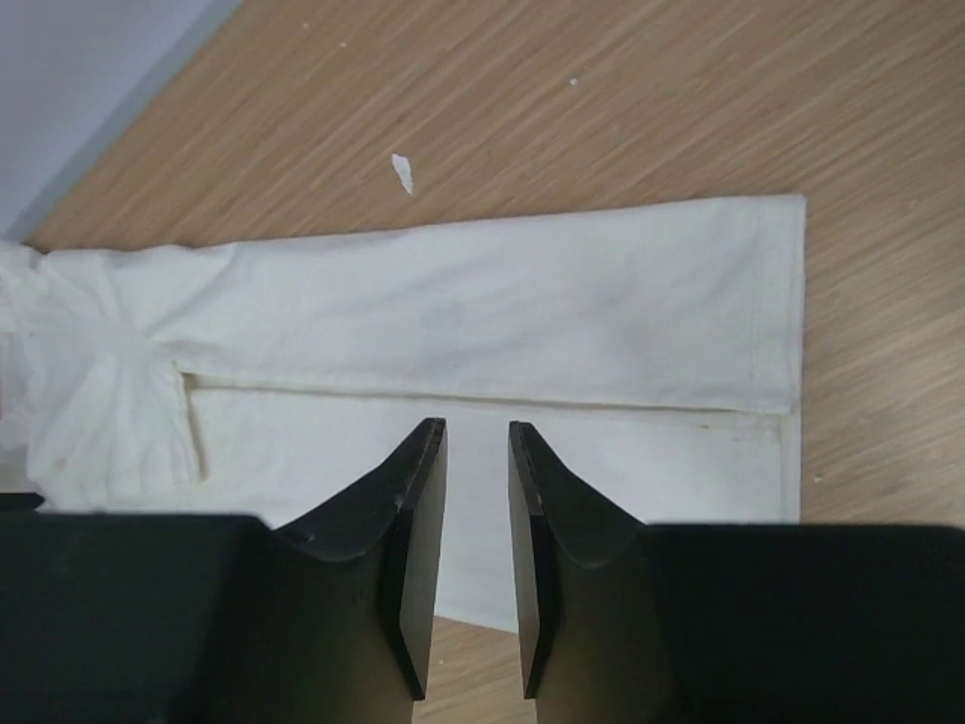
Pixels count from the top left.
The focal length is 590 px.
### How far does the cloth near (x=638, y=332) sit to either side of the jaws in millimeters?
85 mm to the right

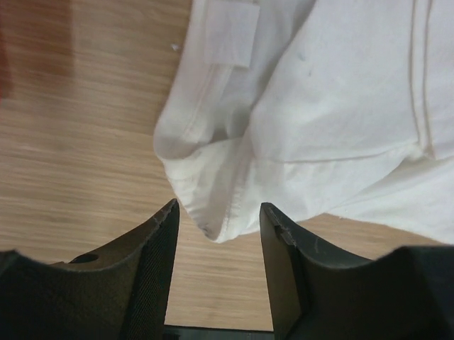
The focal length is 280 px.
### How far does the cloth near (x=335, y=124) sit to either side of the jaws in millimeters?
71 mm to the right

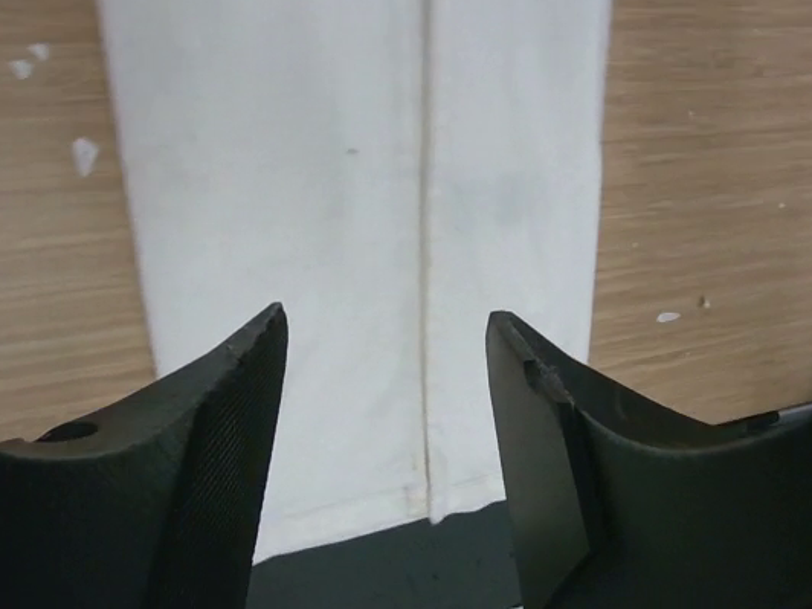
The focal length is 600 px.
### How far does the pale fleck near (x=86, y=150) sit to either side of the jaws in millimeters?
134 mm to the left

